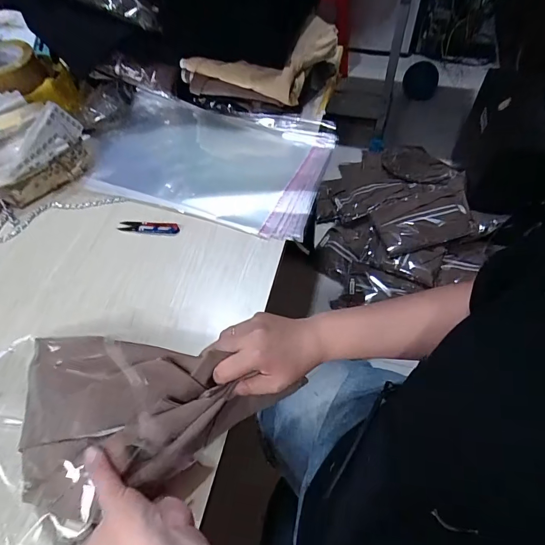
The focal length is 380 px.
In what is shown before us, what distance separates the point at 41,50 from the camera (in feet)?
2.537

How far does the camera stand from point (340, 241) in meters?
1.526

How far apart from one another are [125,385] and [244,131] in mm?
586

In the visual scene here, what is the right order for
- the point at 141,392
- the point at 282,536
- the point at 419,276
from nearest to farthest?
the point at 141,392
the point at 282,536
the point at 419,276

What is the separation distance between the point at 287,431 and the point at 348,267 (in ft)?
3.283

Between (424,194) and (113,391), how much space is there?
144.4 cm

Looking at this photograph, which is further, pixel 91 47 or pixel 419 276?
pixel 419 276

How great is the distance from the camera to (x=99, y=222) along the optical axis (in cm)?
66.2

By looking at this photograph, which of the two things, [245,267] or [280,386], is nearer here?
[280,386]

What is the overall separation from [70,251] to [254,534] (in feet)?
1.726

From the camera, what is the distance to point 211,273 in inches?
25.35

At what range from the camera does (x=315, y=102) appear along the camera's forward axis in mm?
880

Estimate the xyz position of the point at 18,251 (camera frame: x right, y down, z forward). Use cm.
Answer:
(-41.7, -3.4, 63.8)

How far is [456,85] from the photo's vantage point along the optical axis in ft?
8.017

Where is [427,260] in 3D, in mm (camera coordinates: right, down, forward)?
(562, -43, 1360)

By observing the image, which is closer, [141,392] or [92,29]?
[141,392]

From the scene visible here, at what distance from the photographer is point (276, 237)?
2.075 feet

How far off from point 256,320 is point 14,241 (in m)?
0.481

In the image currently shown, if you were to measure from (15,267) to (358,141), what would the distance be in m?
1.738

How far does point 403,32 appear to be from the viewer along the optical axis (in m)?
2.403

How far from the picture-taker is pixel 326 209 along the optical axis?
5.356 feet

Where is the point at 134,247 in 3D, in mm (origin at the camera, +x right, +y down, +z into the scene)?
(-231, -42, 644)

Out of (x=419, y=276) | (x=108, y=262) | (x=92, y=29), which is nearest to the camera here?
(x=108, y=262)
